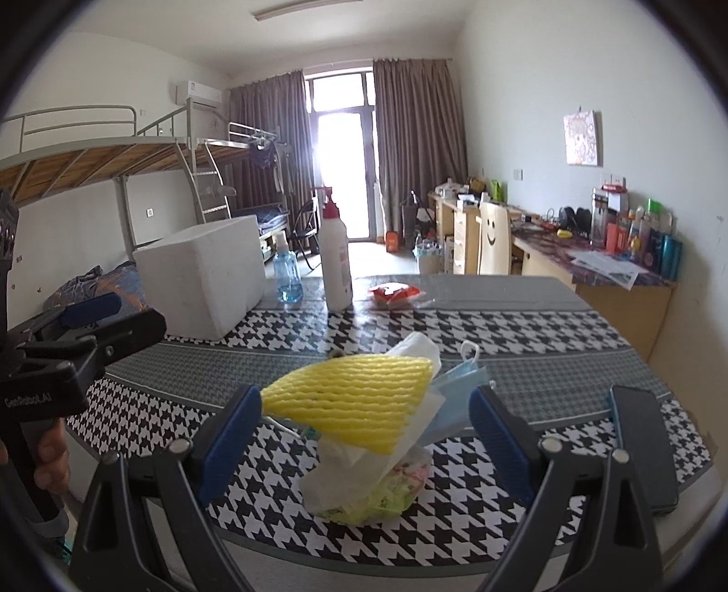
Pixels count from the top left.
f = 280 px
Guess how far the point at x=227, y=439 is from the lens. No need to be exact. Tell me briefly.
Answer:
Depth: 8 cm.
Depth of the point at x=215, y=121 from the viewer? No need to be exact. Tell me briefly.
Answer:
Its depth is about 287 cm.
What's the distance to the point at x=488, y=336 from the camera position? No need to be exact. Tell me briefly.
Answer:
Looks like 35 cm.
